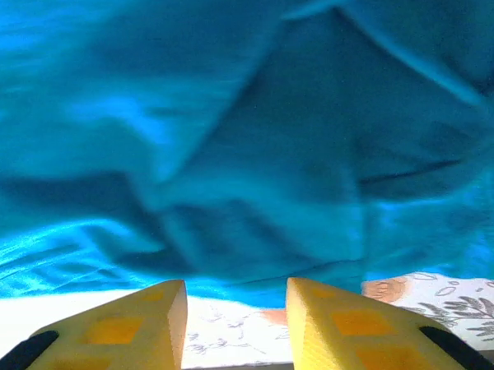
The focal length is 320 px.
| fingertip line-up move for the cloth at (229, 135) | Left: 0.1 inches, then up: 1.4 inches. |
| the cloth forward separation from the gripper tips along the gripper's axis | 1.5 inches. |
